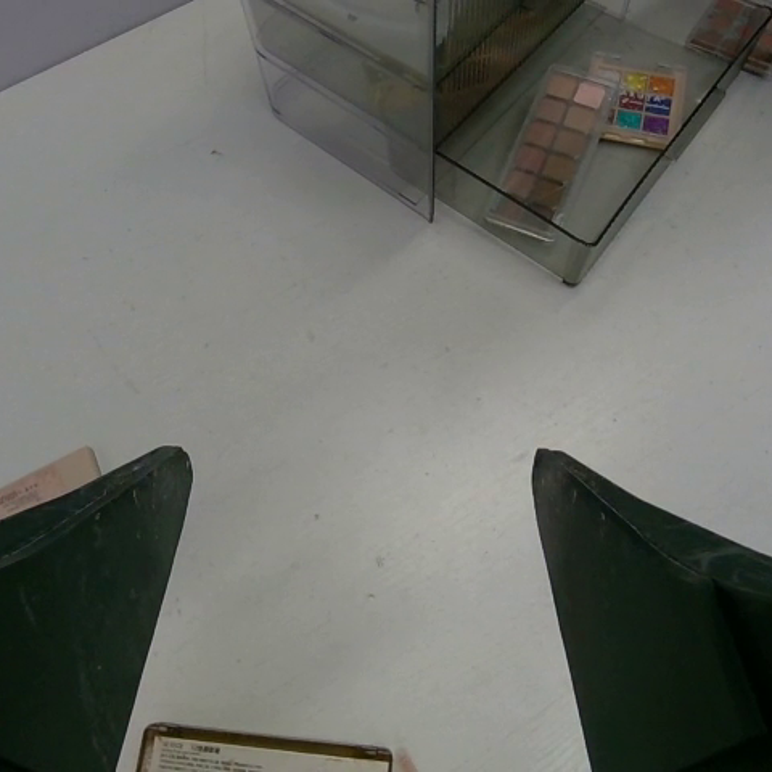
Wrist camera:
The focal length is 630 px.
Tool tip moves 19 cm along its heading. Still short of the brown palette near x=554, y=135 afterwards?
yes
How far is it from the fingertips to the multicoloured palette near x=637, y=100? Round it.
43 cm
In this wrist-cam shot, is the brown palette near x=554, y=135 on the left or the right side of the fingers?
right
